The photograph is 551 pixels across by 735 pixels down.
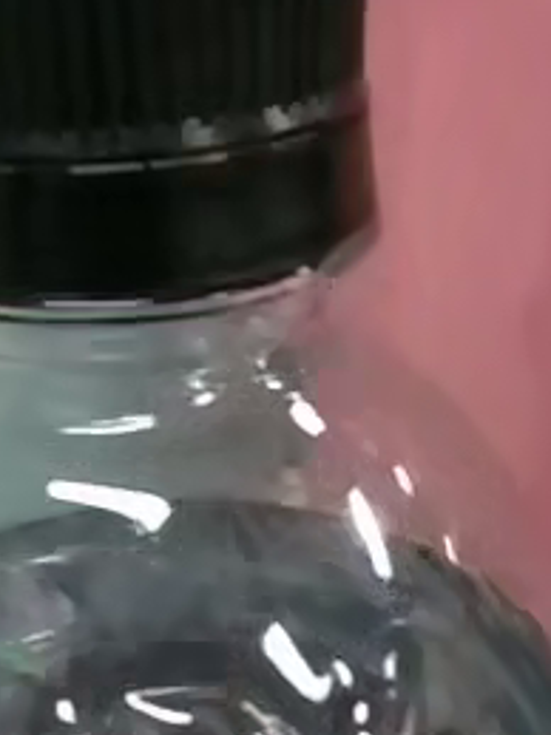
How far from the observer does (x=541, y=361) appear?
13.6cm

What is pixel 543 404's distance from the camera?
138mm

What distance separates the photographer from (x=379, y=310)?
6.14 inches

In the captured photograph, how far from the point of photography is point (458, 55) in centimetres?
13.1

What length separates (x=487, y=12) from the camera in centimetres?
12.7

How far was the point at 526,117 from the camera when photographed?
0.127 meters

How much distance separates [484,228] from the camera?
136 millimetres

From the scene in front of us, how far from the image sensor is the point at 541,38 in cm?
12.3

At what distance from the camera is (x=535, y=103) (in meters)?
0.126
